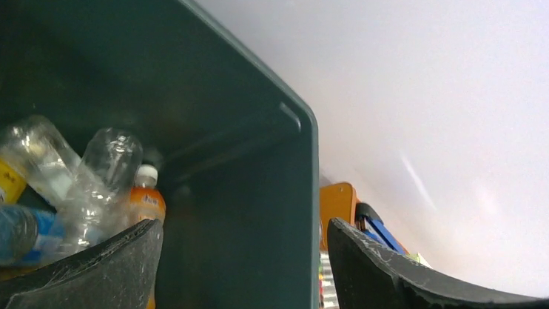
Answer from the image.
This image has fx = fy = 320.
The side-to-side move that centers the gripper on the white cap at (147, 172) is 15 cm left.
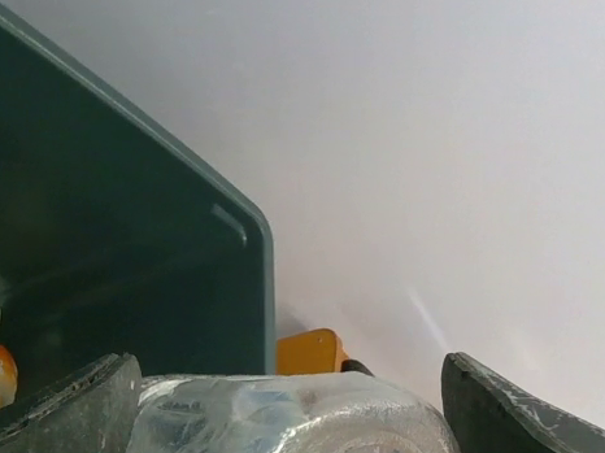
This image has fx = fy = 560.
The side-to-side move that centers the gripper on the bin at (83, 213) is 14 cm left.
